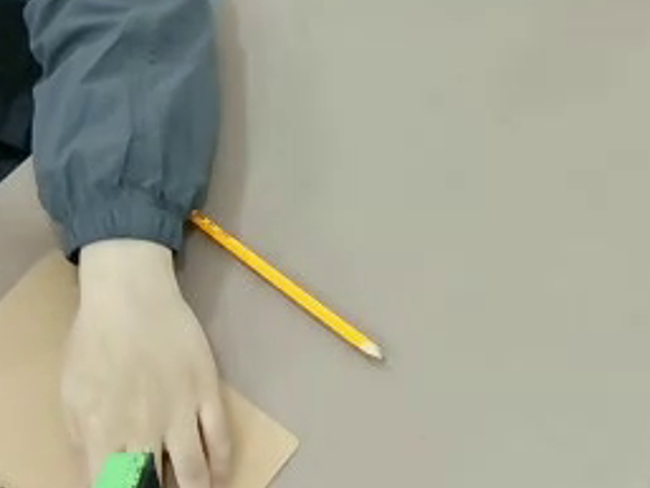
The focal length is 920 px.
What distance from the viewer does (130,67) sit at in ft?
1.759

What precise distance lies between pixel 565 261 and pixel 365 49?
0.200 metres

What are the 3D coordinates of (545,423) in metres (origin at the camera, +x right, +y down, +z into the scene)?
(0.119, 0.099, 0.484)

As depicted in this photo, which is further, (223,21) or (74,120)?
(223,21)

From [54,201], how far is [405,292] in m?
0.213

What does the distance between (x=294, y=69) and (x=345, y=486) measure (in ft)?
0.914

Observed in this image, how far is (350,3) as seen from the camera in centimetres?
62.3

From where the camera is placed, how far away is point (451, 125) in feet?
1.869

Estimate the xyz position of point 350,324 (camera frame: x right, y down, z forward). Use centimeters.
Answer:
(1.4, 4.6, 51.6)

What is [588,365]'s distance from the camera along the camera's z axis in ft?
1.619

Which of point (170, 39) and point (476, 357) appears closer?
point (476, 357)

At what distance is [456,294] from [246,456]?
15.1 cm

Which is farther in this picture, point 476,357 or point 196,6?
point 196,6

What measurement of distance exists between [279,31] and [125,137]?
0.163m

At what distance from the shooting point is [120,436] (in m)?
0.464

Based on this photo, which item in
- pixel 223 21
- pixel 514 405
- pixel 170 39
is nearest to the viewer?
pixel 514 405

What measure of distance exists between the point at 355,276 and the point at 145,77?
17.3cm

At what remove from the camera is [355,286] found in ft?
1.754

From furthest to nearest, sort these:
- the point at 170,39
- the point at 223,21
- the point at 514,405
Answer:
the point at 223,21 → the point at 170,39 → the point at 514,405

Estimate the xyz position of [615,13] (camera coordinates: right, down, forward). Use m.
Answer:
(0.197, -0.155, 0.586)

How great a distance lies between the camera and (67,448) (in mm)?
517

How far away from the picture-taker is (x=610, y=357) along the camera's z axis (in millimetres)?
493

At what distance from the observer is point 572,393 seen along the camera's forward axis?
19.21 inches
